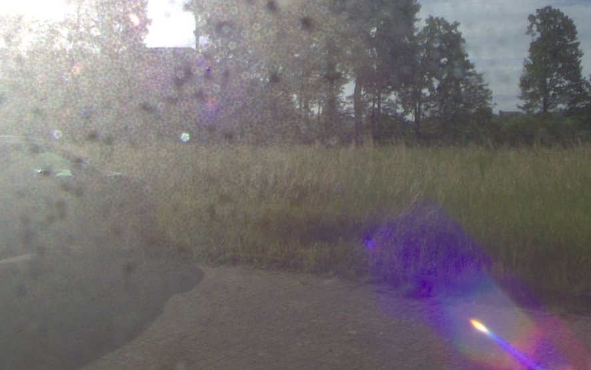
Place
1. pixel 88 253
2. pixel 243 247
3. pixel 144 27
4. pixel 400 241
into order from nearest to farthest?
pixel 400 241, pixel 243 247, pixel 88 253, pixel 144 27

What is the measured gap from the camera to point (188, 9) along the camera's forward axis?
2045 inches

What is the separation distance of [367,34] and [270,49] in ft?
44.8

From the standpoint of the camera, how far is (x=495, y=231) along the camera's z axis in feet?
24.3

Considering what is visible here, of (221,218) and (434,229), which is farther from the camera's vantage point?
(221,218)

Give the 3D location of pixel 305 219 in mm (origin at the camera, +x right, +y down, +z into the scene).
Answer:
(123, 449, 9011)

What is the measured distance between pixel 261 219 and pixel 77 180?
2.48 meters

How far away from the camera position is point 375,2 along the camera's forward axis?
55.9m

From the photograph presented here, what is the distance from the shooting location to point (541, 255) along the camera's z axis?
23.0 feet

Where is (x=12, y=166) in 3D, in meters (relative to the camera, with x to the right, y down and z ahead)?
(-3.18, -0.20, 7.28)

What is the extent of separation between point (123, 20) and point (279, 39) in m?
16.6

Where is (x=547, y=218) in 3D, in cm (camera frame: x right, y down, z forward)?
(279, 35, 741)

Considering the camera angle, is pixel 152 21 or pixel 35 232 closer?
pixel 35 232

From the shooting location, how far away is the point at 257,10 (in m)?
52.8

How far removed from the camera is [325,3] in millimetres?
50628

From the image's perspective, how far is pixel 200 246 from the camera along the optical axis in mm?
8808

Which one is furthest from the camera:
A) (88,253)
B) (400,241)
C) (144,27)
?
(144,27)

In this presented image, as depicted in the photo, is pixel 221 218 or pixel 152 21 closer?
pixel 221 218

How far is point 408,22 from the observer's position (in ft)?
172

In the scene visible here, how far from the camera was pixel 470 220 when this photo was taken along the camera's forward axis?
26.0 feet

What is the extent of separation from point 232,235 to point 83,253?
209 cm

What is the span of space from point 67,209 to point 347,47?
50595mm

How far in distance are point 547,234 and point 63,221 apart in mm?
5527
